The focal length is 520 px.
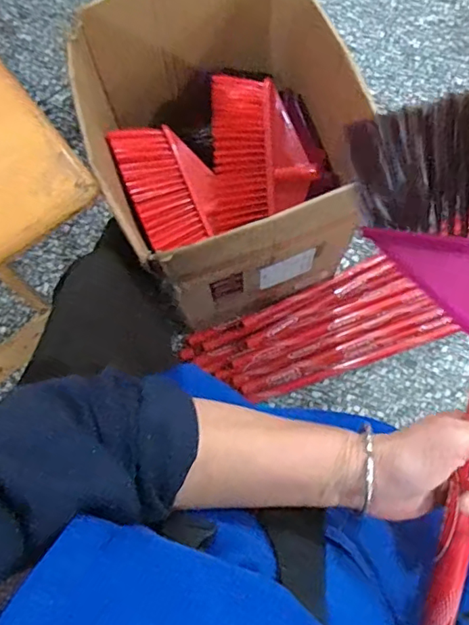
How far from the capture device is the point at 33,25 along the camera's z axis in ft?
3.705

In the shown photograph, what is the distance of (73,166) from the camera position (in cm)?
42.1

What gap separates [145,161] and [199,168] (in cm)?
9.3

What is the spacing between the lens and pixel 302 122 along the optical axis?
88.0 centimetres

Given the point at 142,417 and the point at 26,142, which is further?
the point at 26,142

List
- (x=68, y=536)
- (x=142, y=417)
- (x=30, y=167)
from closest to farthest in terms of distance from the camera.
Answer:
(x=68, y=536) < (x=142, y=417) < (x=30, y=167)

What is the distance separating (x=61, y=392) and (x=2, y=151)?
0.219 metres

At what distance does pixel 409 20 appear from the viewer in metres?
1.184

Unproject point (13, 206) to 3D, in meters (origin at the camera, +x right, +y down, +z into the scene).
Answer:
(-0.175, -0.084, 0.414)

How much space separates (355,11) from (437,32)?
19.8 cm

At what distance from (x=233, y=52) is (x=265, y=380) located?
611 millimetres

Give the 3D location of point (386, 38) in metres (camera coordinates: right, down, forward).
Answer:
(0.357, -0.643, 1.179)

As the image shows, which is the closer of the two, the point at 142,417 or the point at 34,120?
the point at 142,417

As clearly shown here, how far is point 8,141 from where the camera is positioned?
0.420 metres

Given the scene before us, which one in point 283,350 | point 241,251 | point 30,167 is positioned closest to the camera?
point 30,167

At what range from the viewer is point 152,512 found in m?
0.320

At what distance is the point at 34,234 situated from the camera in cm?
42.1

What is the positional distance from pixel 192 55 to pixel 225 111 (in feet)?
0.423

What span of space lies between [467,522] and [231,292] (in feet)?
1.908

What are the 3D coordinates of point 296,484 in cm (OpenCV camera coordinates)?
(4.0, 11.2, 34.6)

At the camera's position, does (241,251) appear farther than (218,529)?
Yes

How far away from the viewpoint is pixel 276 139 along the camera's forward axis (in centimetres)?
83.0

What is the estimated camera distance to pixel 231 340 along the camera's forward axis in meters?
1.048
